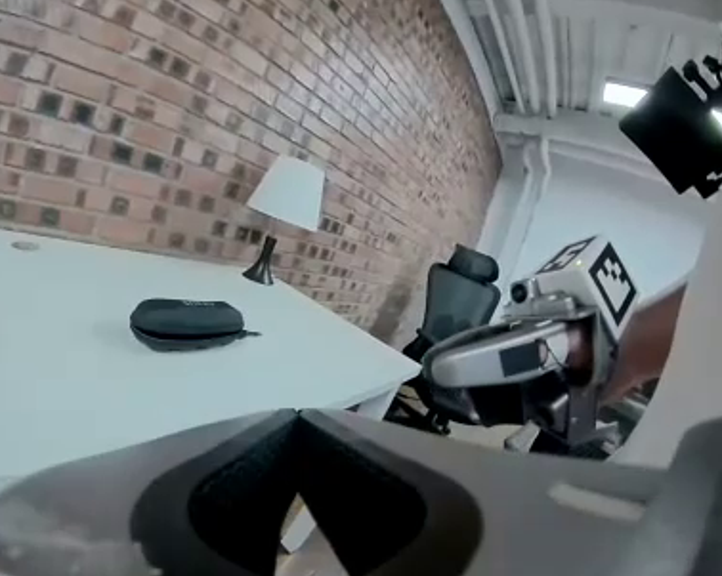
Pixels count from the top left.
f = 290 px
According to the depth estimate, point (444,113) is 1557 mm from the camera.
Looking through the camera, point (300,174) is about 701 mm away.
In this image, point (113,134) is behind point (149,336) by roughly 145 mm.
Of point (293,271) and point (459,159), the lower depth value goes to point (293,271).
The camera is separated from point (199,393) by 271 mm.
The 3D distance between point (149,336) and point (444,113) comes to 1840 mm.
